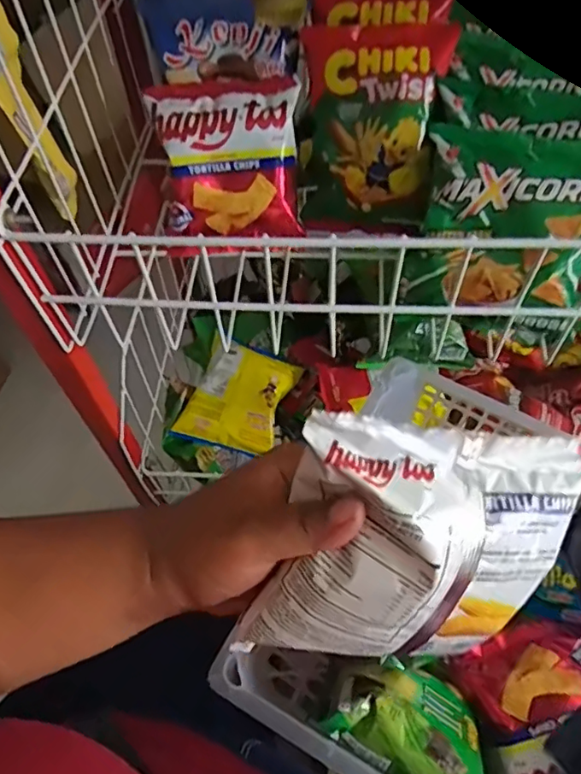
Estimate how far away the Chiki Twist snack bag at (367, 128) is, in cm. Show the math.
Opposite edges: (380, 25), (380, 234)
Actual size ≈ 17.6 cm
Size in pixels = 234 - 25 = 209 px
Focal length ≈ 560 px
Depth = focal length · actual size / size in pixels = 560 · 17.6 / 209 = 47.2 cm
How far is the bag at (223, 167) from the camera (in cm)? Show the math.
Opposite edges: (143, 96), (298, 96)
Actual size ≈ 13.0 cm
Size in pixels = 298 - 143 = 155 px
Depth = focal length · actual size / size in pixels = 560 · 13.0 / 155 = 47.0 cm
